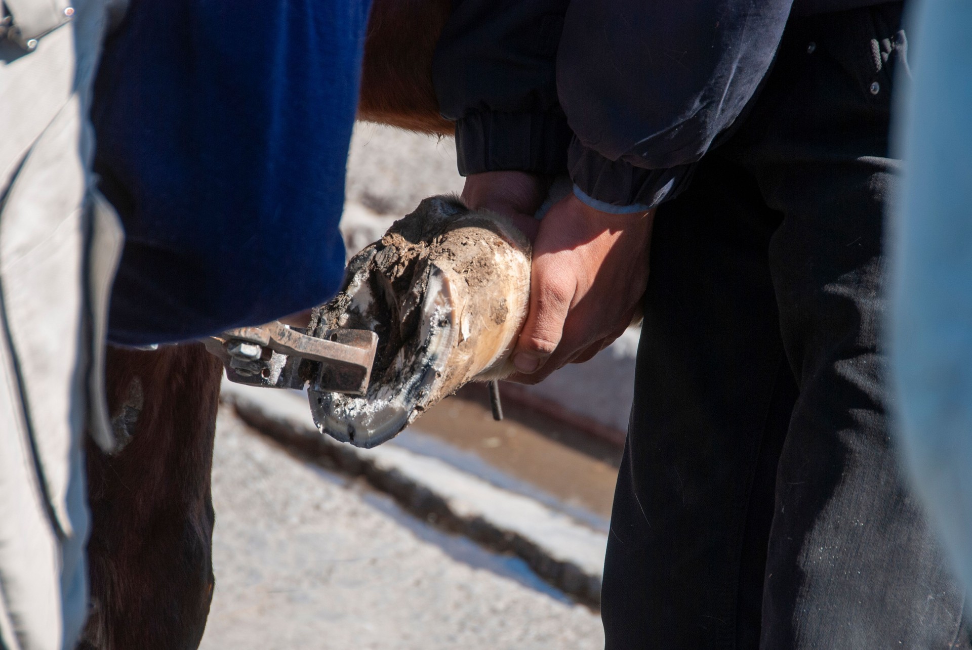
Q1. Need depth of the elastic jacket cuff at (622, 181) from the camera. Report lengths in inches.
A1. Approx. 38.2 inches

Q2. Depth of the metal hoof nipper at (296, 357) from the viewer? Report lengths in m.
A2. Approx. 0.947 meters

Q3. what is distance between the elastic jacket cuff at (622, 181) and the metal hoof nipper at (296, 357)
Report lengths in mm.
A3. Approx. 248 millimeters

